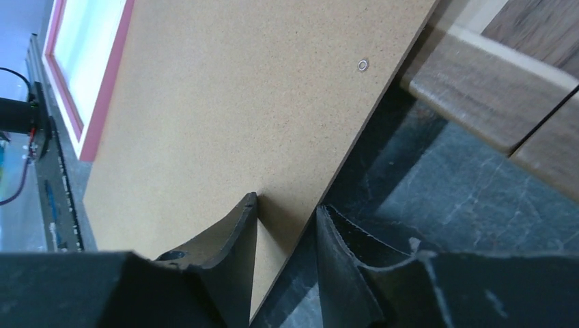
What is the true 3D distance from point (x=354, y=186) to point (x=547, y=107)? -> about 8cm
What is the true 3D distance from point (x=260, y=82) to point (x=534, y=169)? -> about 12cm
What is the true 3D distance from point (x=311, y=262) to point (x=567, y=98)? -> about 12cm
How far from the camera would you say point (x=260, y=82) is? -> about 16cm
Which is closer to the camera if you compare point (x=354, y=186) and point (x=520, y=102)? -> point (x=520, y=102)
Depth estimate for point (x=311, y=262), please. -> about 15cm
What's the z-distance of point (x=547, y=107) from the camera? -> about 8cm
